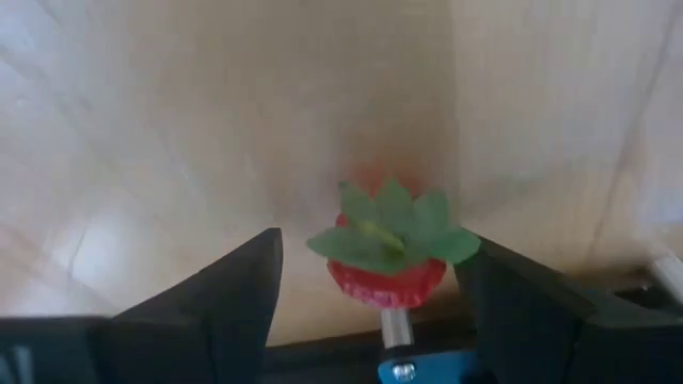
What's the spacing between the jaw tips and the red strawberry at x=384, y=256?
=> 1.7 centimetres
